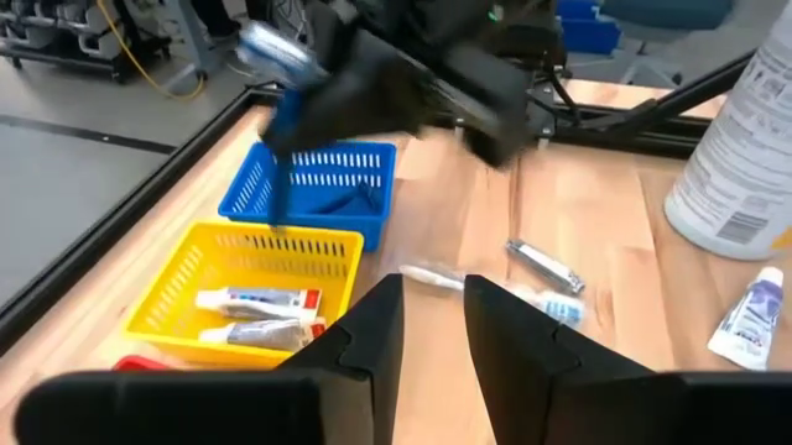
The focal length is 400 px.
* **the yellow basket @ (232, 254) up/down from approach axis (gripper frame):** 3.6 in down
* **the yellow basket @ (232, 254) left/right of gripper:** left
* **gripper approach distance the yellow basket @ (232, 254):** 9.3 in
